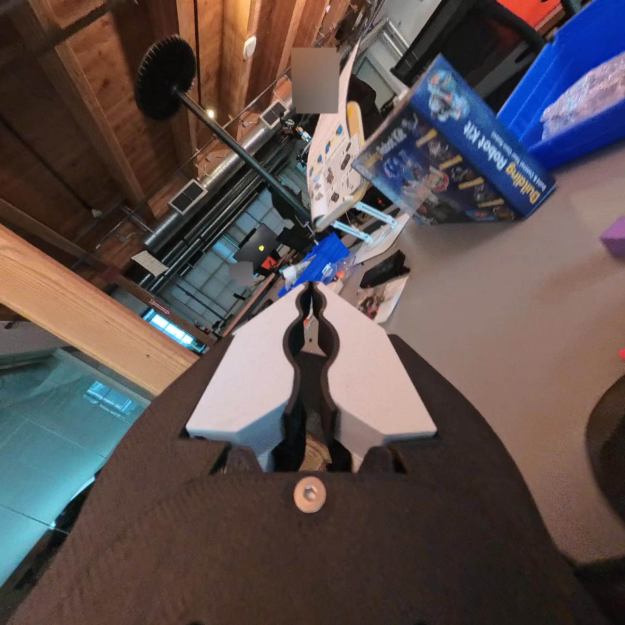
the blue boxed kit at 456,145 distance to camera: 32 centimeters
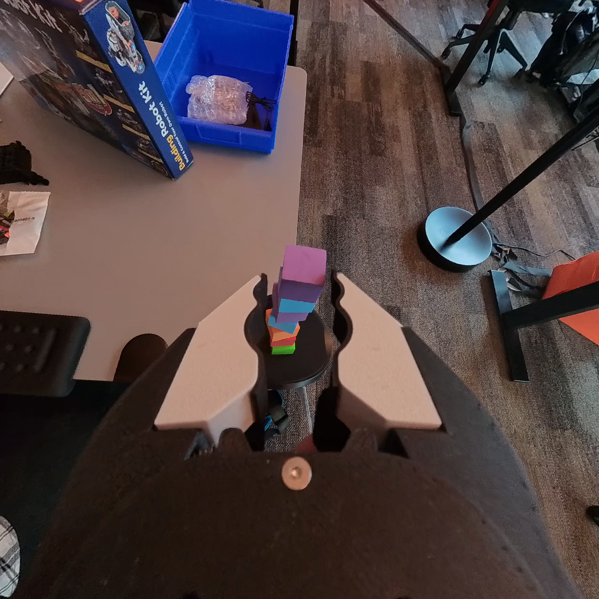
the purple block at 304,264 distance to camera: 15 centimeters
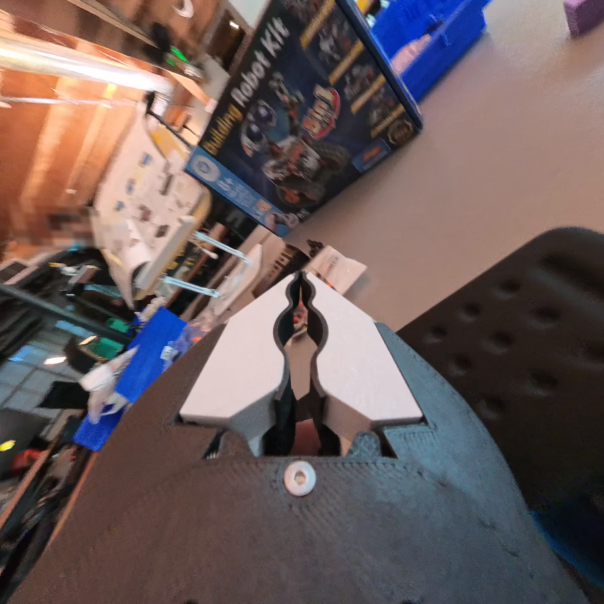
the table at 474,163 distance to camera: 24 centimeters
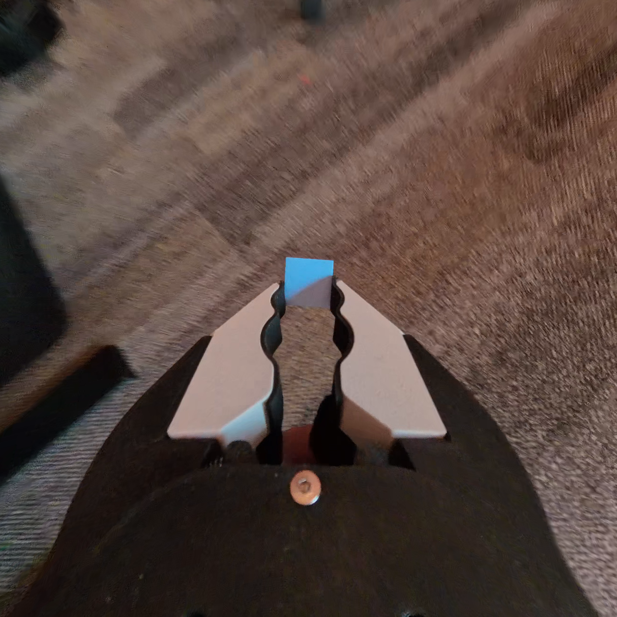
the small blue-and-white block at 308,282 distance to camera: 13 centimeters
